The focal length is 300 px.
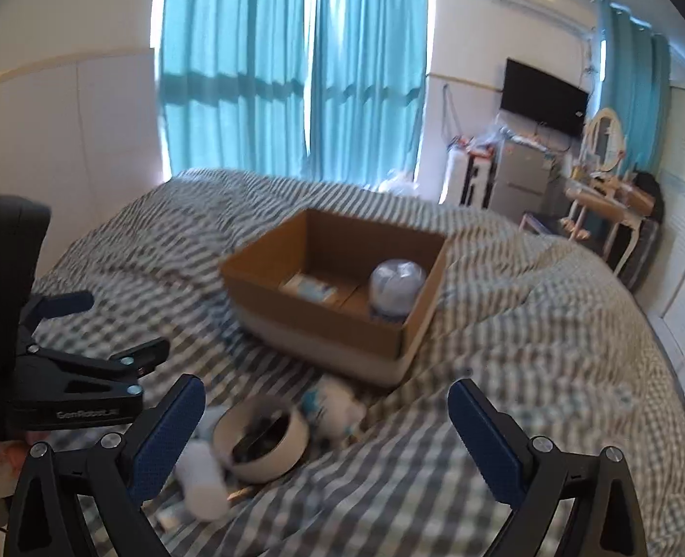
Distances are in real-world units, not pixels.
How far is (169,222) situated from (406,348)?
47.2cm

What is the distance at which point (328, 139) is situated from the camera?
2.37 metres

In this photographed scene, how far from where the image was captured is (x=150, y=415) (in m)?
0.07

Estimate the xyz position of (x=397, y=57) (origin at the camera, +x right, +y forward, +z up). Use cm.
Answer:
(45.6, 186.6, 174.1)

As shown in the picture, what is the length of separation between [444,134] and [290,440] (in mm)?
2371

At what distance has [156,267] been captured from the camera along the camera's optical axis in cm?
36.5

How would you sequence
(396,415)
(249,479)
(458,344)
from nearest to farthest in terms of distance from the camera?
(249,479)
(396,415)
(458,344)

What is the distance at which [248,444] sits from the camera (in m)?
0.24

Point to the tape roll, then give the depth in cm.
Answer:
[260,438], 25.3 cm

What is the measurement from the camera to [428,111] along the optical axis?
1992mm

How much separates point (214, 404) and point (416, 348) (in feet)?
0.75

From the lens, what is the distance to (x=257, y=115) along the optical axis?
5.081ft

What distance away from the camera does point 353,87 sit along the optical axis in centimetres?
207.9

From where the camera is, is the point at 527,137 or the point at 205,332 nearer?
the point at 205,332

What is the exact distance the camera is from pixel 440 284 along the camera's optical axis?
379 millimetres

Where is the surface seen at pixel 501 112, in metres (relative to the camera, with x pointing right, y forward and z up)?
(1.193, 1.757, 1.247)

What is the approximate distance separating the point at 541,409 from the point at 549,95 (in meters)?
2.41

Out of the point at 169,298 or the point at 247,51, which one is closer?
the point at 169,298
